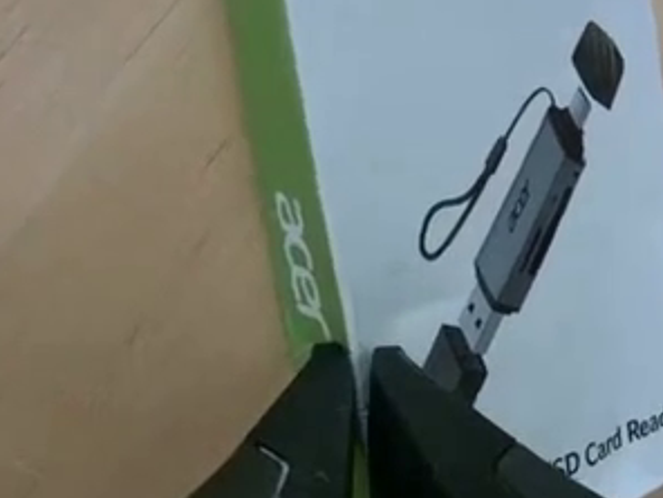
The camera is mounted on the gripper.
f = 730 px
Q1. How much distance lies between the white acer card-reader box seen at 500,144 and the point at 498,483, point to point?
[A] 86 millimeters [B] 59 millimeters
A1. B

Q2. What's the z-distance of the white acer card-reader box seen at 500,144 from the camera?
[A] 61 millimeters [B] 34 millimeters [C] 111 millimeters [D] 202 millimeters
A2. C

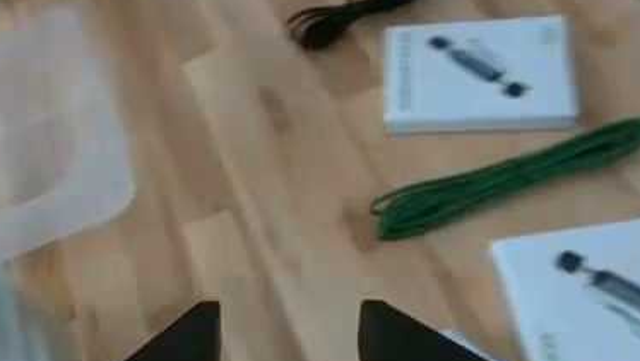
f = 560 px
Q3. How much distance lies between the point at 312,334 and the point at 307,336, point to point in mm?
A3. 3 millimeters

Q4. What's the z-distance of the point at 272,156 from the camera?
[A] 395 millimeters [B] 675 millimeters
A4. A

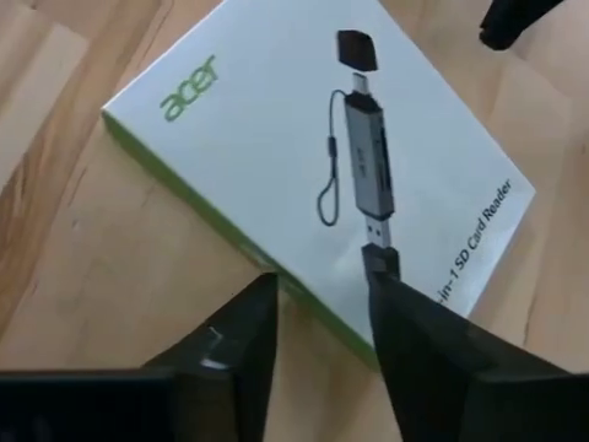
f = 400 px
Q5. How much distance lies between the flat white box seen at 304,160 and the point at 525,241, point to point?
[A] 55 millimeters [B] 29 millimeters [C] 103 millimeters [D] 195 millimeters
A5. C

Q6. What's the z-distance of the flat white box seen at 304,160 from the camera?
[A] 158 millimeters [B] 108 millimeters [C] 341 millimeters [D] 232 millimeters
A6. B

